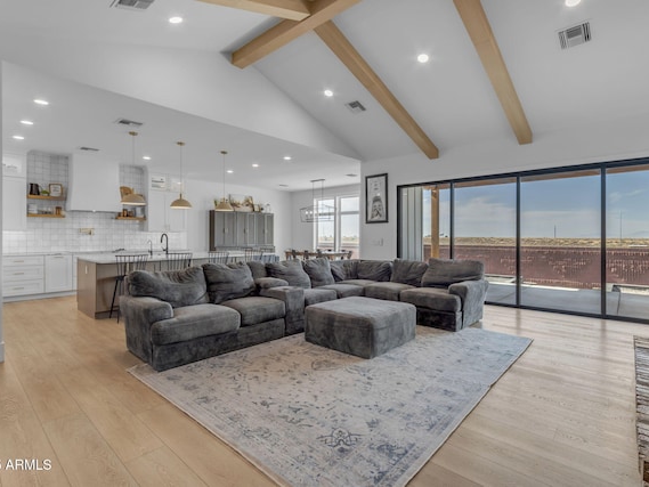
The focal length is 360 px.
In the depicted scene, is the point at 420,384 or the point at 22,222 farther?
the point at 22,222

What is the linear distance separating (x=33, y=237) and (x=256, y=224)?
4.90 meters

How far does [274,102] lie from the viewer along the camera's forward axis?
5.67 metres

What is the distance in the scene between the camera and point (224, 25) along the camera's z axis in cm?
421

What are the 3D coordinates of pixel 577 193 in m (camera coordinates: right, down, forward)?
(3.72, -0.74, 5.21)

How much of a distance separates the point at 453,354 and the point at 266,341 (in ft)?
6.23

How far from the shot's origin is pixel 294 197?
38.5ft

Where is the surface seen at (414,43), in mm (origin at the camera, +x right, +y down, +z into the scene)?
(1110, -2454, 4424)

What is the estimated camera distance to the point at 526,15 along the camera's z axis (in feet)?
12.2

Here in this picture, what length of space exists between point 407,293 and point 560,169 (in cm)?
299

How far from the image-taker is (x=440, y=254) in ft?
21.6

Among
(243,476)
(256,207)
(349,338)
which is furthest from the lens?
(256,207)

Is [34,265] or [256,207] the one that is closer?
[34,265]

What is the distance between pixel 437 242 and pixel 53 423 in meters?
5.87

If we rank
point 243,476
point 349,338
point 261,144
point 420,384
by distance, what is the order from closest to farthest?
point 243,476, point 420,384, point 349,338, point 261,144

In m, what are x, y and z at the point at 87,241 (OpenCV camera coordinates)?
(-4.78, -0.05, 7.44)

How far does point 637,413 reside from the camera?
7.36 feet

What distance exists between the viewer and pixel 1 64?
340 cm

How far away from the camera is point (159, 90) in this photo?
4.34m

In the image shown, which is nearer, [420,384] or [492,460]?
[492,460]

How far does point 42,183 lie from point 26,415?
19.8ft

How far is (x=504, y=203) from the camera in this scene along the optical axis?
583cm

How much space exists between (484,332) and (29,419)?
13.6 ft
